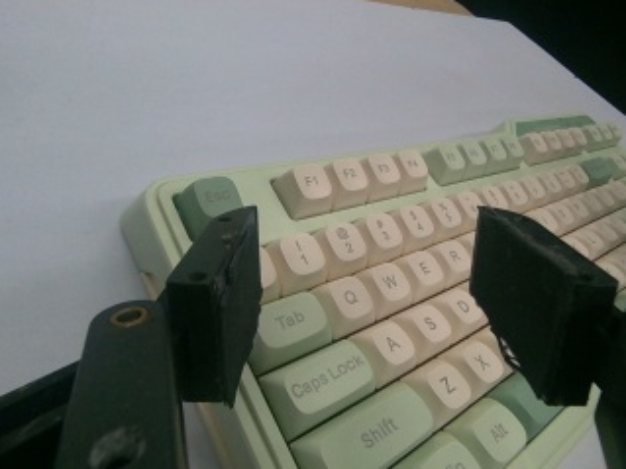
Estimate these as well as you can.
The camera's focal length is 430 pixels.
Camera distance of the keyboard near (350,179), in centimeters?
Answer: approximately 16.7 centimeters
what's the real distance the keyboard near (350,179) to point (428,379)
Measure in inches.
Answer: approximately 3.1 inches
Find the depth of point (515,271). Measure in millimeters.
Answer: approximately 86 millimeters
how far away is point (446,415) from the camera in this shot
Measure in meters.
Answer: approximately 0.126 meters
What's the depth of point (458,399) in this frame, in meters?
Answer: approximately 0.128 meters
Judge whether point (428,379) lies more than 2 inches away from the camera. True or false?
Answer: true
